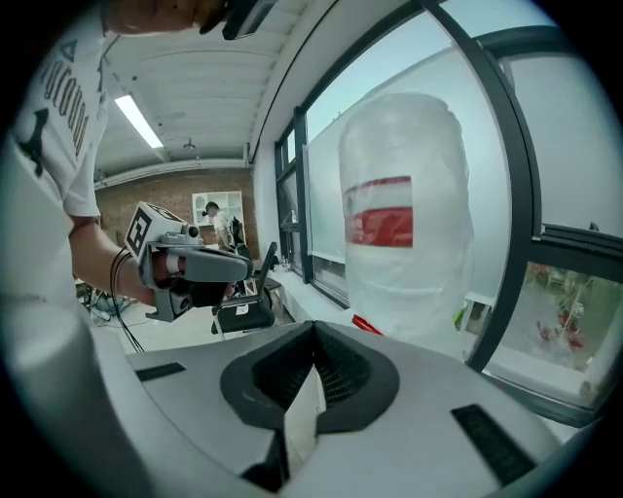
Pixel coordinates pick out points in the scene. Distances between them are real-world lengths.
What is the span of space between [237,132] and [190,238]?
3.062 metres

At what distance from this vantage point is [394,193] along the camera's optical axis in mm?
179

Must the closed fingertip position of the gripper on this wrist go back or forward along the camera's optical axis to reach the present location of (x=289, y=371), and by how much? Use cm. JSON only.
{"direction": "back", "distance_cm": 3.6}

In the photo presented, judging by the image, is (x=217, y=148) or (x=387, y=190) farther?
(x=217, y=148)

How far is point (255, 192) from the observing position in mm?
2841

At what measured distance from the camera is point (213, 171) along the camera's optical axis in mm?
2649

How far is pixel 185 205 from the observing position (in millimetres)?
2450

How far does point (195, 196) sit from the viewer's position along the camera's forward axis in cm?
237.5

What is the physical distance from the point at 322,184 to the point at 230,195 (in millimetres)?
2371

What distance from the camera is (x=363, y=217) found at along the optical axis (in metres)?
0.224

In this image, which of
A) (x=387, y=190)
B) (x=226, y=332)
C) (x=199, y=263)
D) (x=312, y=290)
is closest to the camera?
(x=199, y=263)

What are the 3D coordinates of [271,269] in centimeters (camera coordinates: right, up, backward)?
(-73.1, -33.9, -238.7)

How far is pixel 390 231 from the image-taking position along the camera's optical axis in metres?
0.192

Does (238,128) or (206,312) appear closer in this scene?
(206,312)

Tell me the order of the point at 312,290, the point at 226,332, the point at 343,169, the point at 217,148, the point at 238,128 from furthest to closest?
the point at 217,148, the point at 238,128, the point at 312,290, the point at 226,332, the point at 343,169

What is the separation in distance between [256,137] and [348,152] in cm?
287.8

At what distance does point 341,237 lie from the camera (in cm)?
125.8

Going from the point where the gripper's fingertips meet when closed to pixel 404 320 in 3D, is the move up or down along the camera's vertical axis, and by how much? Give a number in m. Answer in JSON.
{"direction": "down", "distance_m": 0.062}

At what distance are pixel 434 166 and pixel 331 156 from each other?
1.271 m

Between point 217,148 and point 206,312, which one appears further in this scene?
point 217,148

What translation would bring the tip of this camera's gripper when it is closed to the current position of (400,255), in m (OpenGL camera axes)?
(0.127, 0.045, -0.081)

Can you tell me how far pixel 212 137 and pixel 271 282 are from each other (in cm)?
281.5

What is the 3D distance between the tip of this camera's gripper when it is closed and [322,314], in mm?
1202

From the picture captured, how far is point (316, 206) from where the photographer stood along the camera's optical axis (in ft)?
5.027

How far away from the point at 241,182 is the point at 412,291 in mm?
3678

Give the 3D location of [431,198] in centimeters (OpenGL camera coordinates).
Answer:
(15.3, 6.6, -15.6)

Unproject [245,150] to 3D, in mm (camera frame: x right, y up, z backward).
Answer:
(-1460, 2114, -2589)
